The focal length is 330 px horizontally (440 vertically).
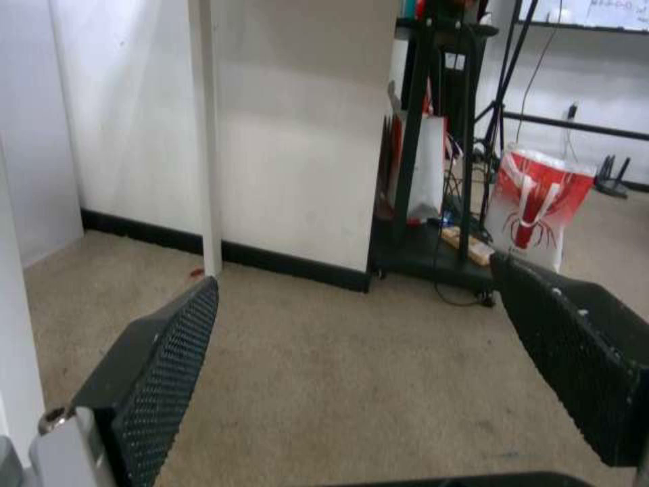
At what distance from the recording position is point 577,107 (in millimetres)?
2491

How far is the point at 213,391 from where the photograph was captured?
625 mm

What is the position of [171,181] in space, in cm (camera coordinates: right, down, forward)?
(-44.2, -14.7, 95.0)

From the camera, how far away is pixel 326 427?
23.23 inches

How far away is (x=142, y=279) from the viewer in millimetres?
874

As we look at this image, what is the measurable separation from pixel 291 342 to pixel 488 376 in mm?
447

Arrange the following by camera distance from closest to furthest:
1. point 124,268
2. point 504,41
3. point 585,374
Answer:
point 585,374 → point 124,268 → point 504,41

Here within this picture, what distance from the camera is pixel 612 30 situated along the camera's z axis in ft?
6.919

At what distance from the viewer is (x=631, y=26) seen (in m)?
2.082

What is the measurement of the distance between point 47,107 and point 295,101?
2.141 feet

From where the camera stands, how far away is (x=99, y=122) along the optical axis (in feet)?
3.047

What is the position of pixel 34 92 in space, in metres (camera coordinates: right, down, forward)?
(-0.727, -0.296, 0.817)

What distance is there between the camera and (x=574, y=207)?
1.121 m

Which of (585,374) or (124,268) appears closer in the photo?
(585,374)

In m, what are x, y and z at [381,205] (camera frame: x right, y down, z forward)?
(0.200, -0.115, 1.158)

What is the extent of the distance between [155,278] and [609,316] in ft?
3.164

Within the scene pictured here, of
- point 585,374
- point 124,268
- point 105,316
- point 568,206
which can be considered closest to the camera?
point 585,374

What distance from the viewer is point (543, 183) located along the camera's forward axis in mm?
1151

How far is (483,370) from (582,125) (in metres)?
2.252

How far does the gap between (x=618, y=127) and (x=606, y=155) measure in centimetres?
16.8

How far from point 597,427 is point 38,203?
1.144 metres

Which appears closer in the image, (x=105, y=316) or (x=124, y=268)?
(x=105, y=316)

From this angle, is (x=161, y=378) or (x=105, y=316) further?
(x=105, y=316)
